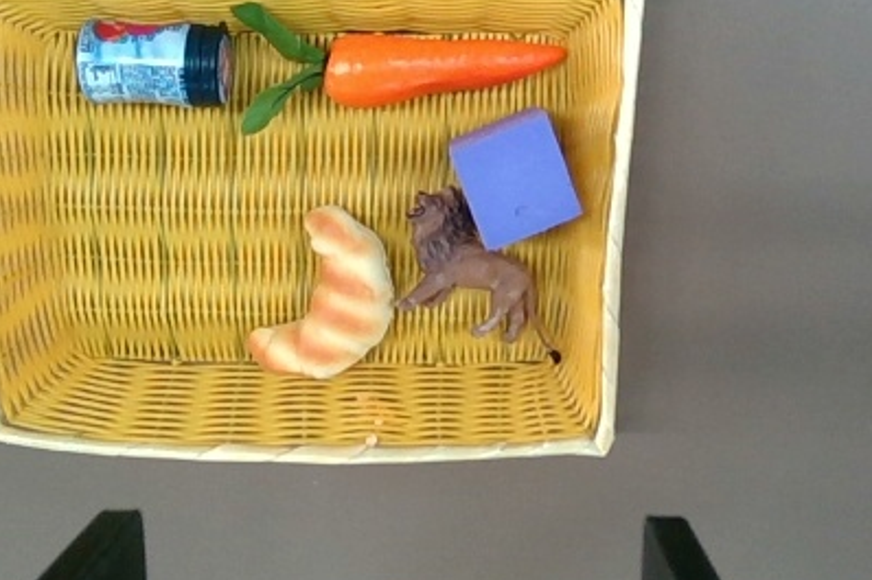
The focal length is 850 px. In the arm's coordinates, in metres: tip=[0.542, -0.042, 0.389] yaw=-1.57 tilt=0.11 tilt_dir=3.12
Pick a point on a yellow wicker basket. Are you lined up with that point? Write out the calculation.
Yellow wicker basket: pixel (130, 235)
Where the gripper would land: (436, 194)
Gap right in the picture ≈ -0.198 m
Gap up in the picture ≈ -0.028 m
Picture right, in the arm's axes = (cos(yaw), sin(yaw)) = (cos(-1.57), sin(-1.57)) = (0.001, -1.000)
Picture up, in the arm's axes = (-sin(yaw), cos(yaw)) = (1.000, 0.001)
Move = gap right × picture right + gap up × picture up = -0.198 × (0.001, -1.000) + (-0.028) × (1.000, 0.001) = (-0.028, 0.198) m
New position = tip + move = (0.542, -0.042) + (-0.028, 0.198) = (0.514, 0.156) m
Length of the move = √((-0.028)² + 0.198²) = 0.200 m
Lined up (within 0.02 m)? 0.200 ≥ 0.02, so no
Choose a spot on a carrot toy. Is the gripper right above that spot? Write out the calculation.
Carrot toy: pixel (369, 68)
Where the gripper would land: (436, 194)
Gap right in the picture ≈ -0.037 m
Gap up in the picture ≈ 0.076 m
Picture right, in the arm's axes = (cos(yaw), sin(yaw)) = (cos(-1.57), sin(-1.57)) = (0.001, -1.000)
Picture up, in the arm's axes = (-sin(yaw), cos(yaw)) = (1.000, 0.001)
Move = gap right × picture right + gap up × picture up = -0.037 × (0.001, -1.000) + 0.076 × (1.000, 0.001) = (0.076, 0.037) m
New position = tip + move = (0.542, -0.042) + (0.076, 0.037) = (0.618, -0.005) m
Length of the move = √(0.076² + 0.037²) = 0.085 m
Lined up (within 0.02 m)? 0.085 ≥ 0.02, so no
